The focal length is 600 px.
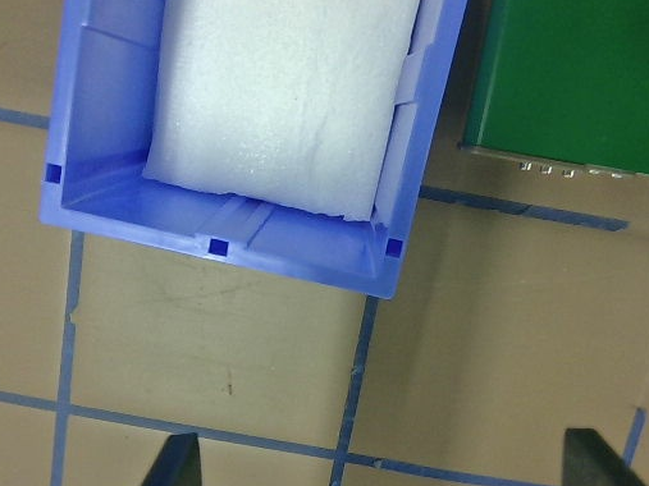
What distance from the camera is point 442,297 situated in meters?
0.491

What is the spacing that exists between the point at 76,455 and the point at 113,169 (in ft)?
0.962

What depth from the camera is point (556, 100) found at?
37.9cm

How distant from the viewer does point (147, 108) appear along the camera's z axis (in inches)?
16.92

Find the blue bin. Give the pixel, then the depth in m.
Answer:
(112,117), 0.380 m

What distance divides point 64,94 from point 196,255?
0.112m

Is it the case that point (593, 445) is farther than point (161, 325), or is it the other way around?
point (161, 325)

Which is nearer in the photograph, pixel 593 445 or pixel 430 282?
pixel 593 445

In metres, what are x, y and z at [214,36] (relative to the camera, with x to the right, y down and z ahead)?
(-0.077, -0.145, 0.419)

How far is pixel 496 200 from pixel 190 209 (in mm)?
235

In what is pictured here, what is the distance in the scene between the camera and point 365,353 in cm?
50.7

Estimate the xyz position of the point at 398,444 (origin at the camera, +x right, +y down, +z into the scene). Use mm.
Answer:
(65, 177, 527)

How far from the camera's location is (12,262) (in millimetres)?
500

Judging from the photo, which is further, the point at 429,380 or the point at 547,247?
the point at 429,380

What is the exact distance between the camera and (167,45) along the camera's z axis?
422 millimetres

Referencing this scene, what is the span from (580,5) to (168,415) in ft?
1.480

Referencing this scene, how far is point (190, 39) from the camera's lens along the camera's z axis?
0.420 metres

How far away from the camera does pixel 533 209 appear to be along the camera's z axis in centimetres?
46.9
